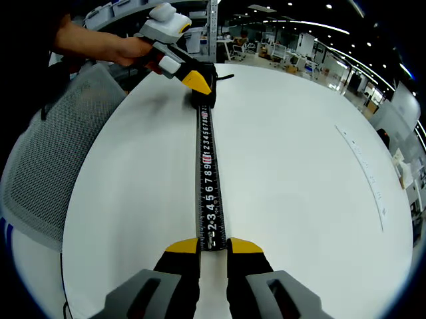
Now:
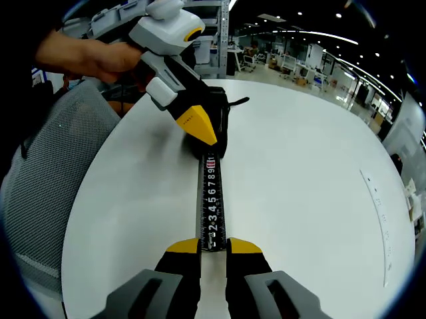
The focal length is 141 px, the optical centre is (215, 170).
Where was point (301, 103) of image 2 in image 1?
[282, 79]
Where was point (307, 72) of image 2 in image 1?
[298, 60]
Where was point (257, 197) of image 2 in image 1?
[241, 128]
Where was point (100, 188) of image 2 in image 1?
[115, 137]
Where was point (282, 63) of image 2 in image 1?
[272, 51]
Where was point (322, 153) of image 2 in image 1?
[297, 109]
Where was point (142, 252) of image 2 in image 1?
[153, 167]
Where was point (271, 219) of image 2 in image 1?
[254, 141]
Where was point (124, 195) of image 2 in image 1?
[138, 135]
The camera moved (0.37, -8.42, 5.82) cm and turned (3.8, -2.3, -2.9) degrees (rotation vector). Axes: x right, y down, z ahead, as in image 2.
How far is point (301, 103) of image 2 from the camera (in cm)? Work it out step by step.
Match in image 1: (282, 79)
Lens distortion: too large to triangulate
Depth ≈ 37.3 cm
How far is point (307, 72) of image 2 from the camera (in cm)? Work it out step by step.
Match in image 1: (298, 60)
Lens distortion: too large to triangulate
Depth ≈ 278.5 cm
